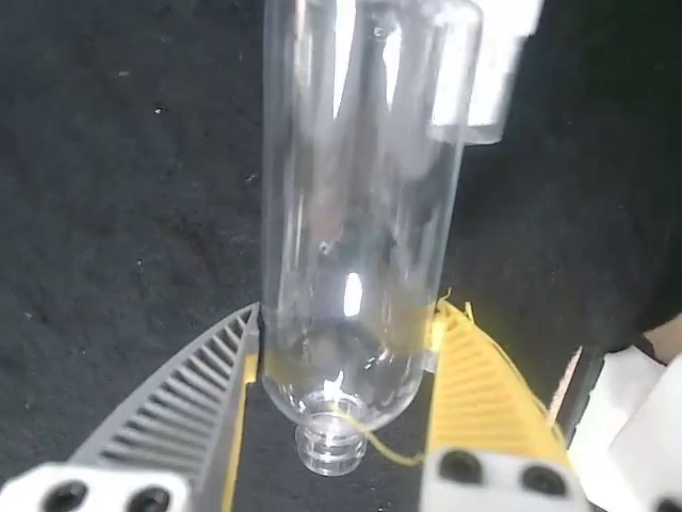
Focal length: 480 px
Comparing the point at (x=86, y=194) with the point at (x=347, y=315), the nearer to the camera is the point at (x=347, y=315).
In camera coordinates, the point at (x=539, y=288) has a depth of 15.8 cm.
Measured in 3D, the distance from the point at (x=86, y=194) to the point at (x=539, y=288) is 15.0 cm.
